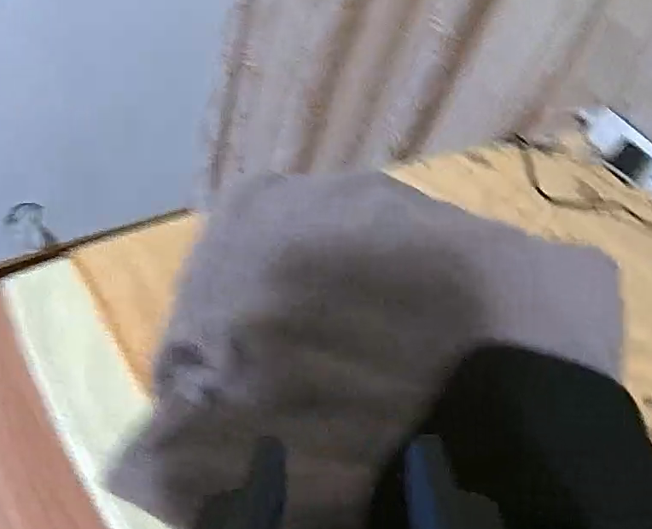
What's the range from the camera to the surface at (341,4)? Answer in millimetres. 710
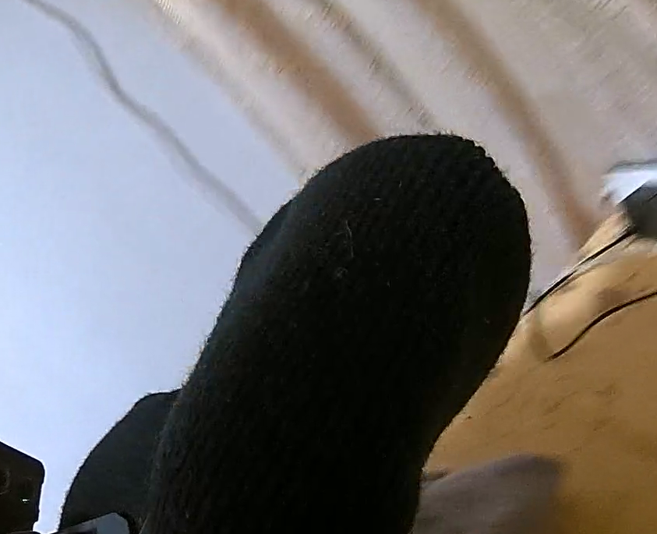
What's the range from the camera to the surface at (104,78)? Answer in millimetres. 895
